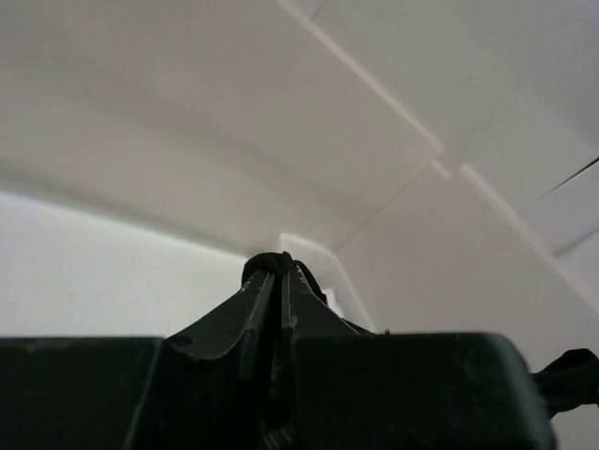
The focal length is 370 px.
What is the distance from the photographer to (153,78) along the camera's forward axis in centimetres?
62.7

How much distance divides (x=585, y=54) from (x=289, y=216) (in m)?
0.791

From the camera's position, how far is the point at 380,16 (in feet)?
2.237

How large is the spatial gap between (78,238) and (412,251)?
78.7 centimetres

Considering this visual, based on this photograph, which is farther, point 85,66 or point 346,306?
point 346,306

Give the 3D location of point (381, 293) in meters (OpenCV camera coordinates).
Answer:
(0.230, 0.191, 1.048)

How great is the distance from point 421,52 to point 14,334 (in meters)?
0.849

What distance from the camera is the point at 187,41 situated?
1.970 feet

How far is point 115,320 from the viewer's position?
1.978 feet

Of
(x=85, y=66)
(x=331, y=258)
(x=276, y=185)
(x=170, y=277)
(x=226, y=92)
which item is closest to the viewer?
(x=85, y=66)

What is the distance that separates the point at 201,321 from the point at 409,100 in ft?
2.815

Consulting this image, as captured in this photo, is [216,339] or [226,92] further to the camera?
[226,92]

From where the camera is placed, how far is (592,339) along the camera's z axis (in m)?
0.710

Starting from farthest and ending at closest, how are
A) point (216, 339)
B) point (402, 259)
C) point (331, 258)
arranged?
point (331, 258) > point (402, 259) > point (216, 339)

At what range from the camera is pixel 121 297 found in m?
0.639

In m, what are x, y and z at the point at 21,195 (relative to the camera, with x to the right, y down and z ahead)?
(-0.488, -0.052, 0.638)

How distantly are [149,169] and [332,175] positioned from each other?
1.416 ft

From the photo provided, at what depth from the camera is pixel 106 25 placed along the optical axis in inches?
21.56

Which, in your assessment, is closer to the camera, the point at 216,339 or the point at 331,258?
the point at 216,339

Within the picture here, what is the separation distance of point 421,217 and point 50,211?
85.4cm

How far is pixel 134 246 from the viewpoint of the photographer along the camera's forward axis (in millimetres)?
738

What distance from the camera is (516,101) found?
0.923 meters

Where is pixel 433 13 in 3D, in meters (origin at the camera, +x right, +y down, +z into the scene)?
(0.252, -0.396, 0.706)
